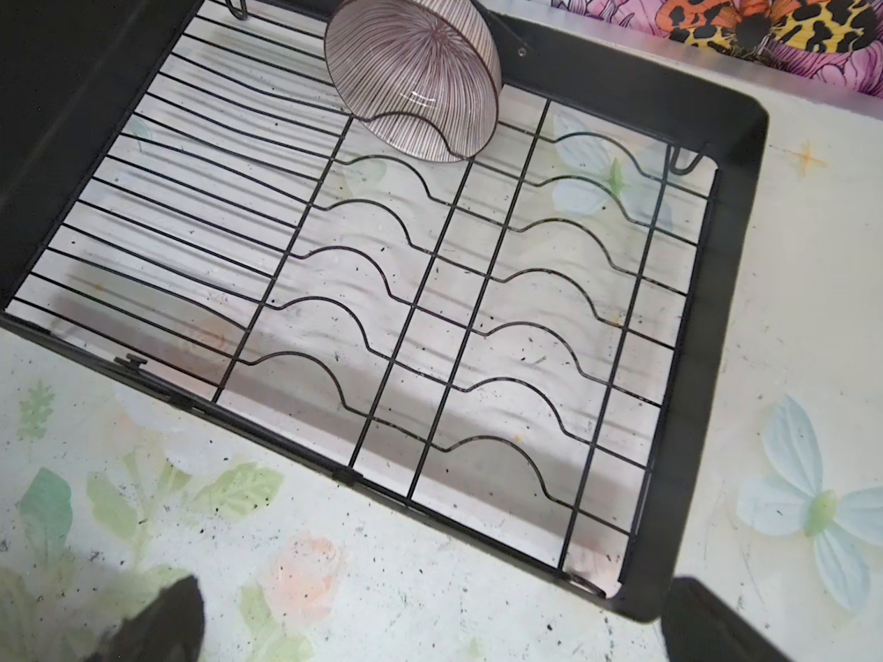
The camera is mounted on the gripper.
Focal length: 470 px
Relative to the gripper, the pink-lined bowl at [408, 46] is on the left.
With respect to the pink-lined bowl at [408, 46], the dish rack at [204, 188] is positioned to the left in the frame.
In image terms, the vertical direction the dish rack at [204, 188] must move to reach the pink-lined bowl at [408, 46] is up.
